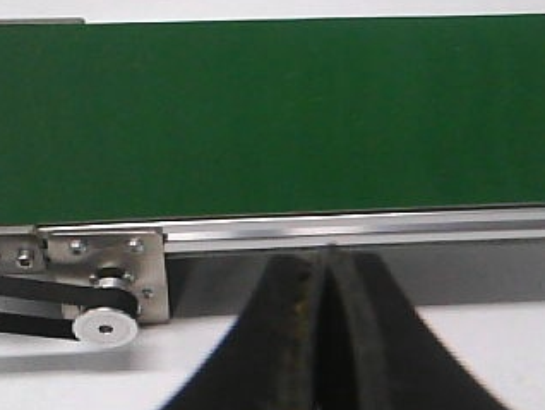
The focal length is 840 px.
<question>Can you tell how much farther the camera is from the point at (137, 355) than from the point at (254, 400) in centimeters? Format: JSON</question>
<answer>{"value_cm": 32.9}</answer>
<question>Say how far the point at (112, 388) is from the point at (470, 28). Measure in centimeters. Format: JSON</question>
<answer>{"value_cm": 26.9}</answer>
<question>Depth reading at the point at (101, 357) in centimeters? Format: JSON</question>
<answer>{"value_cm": 40.9}</answer>
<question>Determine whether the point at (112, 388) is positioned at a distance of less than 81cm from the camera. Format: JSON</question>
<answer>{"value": true}</answer>
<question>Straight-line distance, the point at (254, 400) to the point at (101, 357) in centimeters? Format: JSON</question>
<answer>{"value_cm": 34.1}</answer>
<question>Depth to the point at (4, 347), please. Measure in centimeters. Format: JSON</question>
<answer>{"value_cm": 41.4}</answer>
